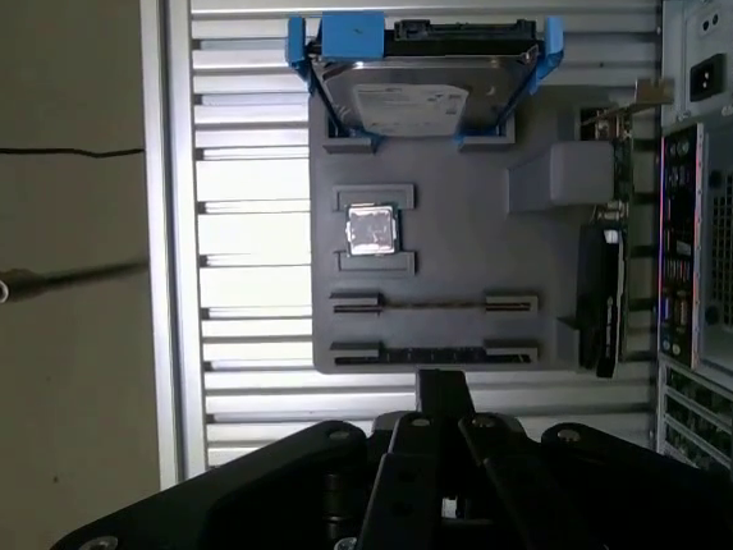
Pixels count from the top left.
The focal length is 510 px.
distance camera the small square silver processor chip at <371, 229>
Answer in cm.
About 35.3cm.

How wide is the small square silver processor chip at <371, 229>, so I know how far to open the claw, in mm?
About 35mm.

